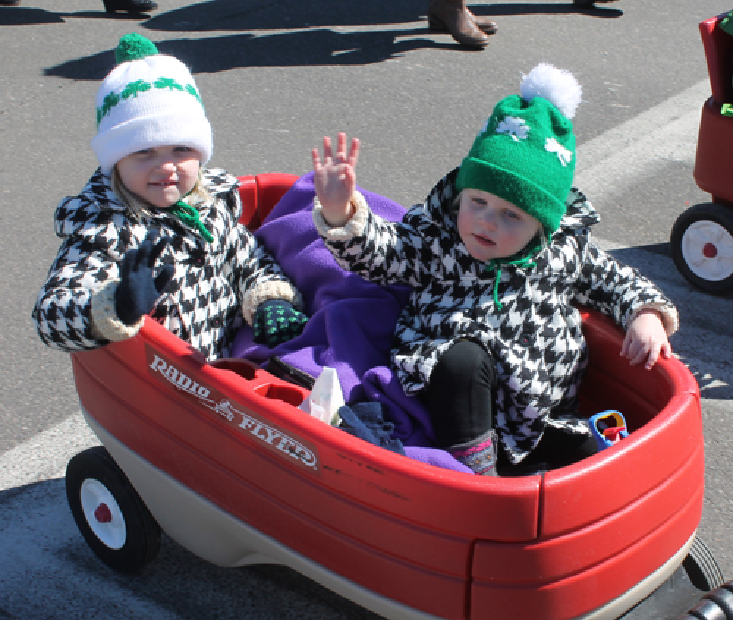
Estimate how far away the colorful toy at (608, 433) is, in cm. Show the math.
Edge pixels: (599, 412), (611, 446)
Real size ≈ 5.2 cm
Size in the image = √((611 − 599)² + (446 − 412)²) = 36 px
Focal length ≈ 2290 px
Distance = focal length × real size / size in the image = 2290 × 5.2 / 36 = 330.8 cm
